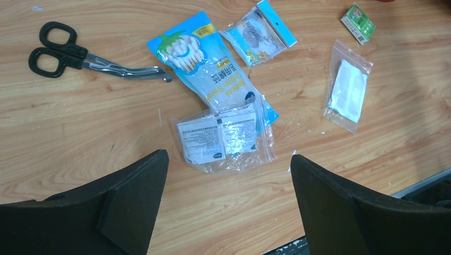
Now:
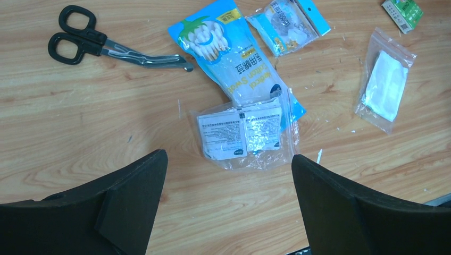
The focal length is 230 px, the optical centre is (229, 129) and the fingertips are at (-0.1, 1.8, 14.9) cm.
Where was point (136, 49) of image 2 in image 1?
[117, 62]
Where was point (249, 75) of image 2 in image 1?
[224, 83]
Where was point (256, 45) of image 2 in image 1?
[230, 56]
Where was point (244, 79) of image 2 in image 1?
[220, 87]
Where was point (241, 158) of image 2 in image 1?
[220, 161]
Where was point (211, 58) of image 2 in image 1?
[189, 69]
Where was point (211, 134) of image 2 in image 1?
[191, 139]
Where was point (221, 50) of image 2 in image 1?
[198, 61]
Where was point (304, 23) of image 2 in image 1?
[273, 36]
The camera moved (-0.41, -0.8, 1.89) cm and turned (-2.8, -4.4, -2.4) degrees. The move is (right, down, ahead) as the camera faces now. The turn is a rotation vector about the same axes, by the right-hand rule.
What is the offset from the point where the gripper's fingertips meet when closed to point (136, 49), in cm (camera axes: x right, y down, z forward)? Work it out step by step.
In image 1: (117, 62)
Lens distortion: small
Corrected for the turn = (117, 62) rotated by (2.8, 4.4, 2.4) degrees = (140, 48)
Parallax in x = 140 - 136 = 4 px, too small to triangulate
Estimated depth ~ 25.7 cm
Right of the camera ~ -10.4 cm
Down from the camera ~ -9.1 cm
Offset = (right, down, depth) - fingertips = (-10.4, -9.1, 25.7) - (-0.1, 1.8, 14.9) = (-10.3, -10.9, 10.8) cm
Between the fingers? no
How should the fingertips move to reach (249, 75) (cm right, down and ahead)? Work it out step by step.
In image 1: (224, 83)
Lens distortion: small
Corrected for the turn = (224, 83) rotated by (2.8, 4.4, 2.4) degrees = (244, 71)
Parallax in x = 244 - 249 = -5 px, too small to triangulate
Estimated depth ~ 26.9 cm
Right of the camera = (x - centre x) * depth / focal length = (249 - 229) * 26.9 / 230 = 2.3 cm
Down from the camera = (y - centre y) * depth / focal length = (75 - 129) * 26.9 / 230 = -6.3 cm
Offset = (right, down, depth) - fingertips = (2.3, -6.3, 26.9) - (-0.1, 1.8, 14.9) = (2.4, -8.1, 12.0) cm
Between the fingers? no
